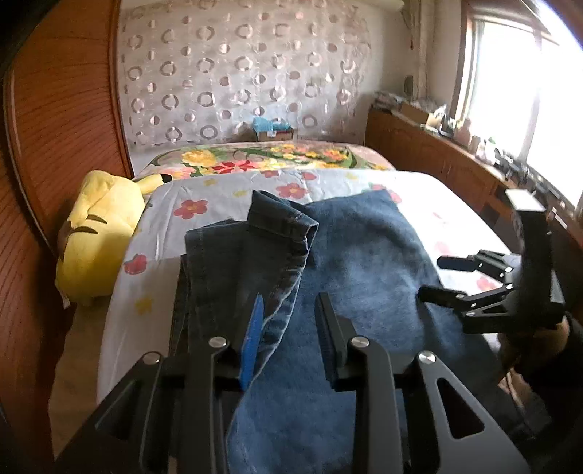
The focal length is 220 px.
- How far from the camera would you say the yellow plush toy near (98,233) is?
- Looks like 356 millimetres.
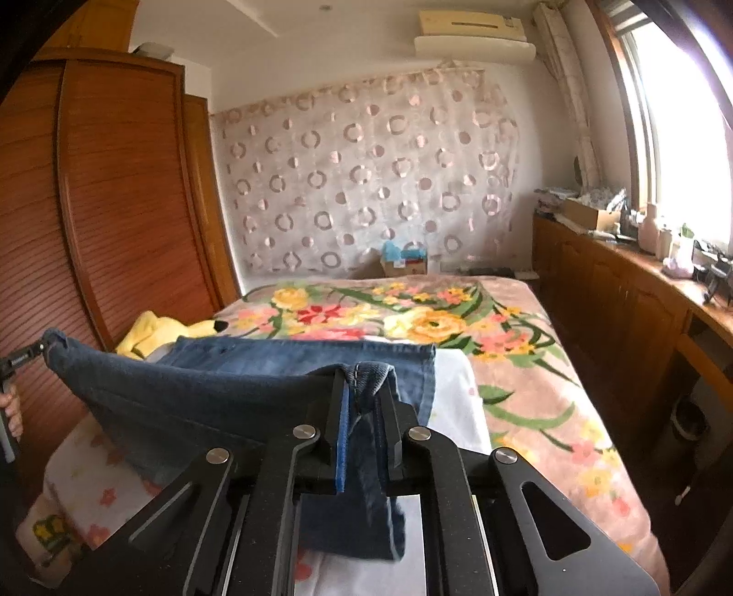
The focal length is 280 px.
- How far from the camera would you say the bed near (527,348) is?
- Looks like 792 millimetres.
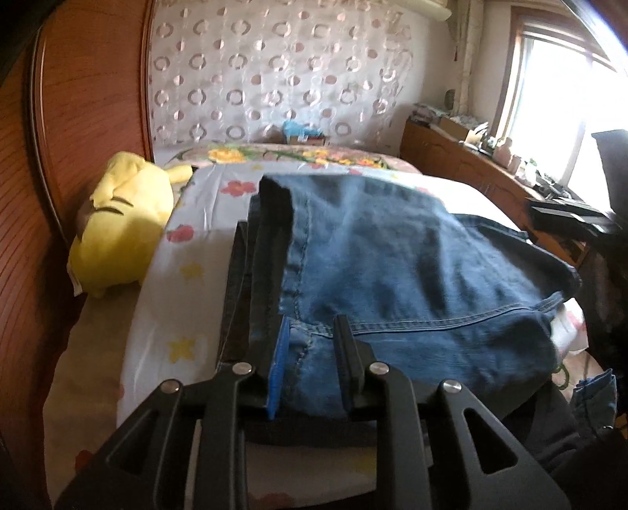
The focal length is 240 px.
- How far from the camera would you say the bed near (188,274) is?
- Looks like 206 millimetres.
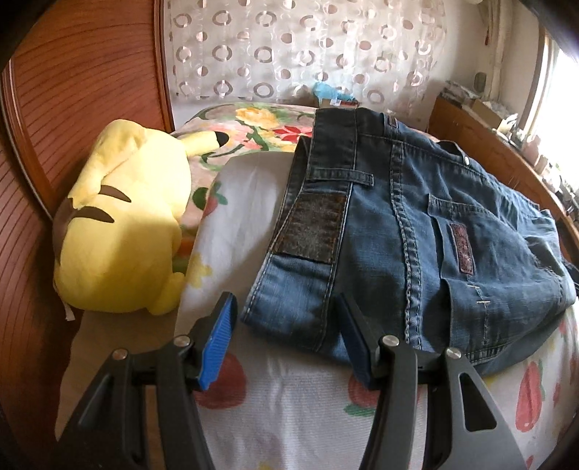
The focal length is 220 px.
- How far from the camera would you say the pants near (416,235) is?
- Looks like 141 millimetres.
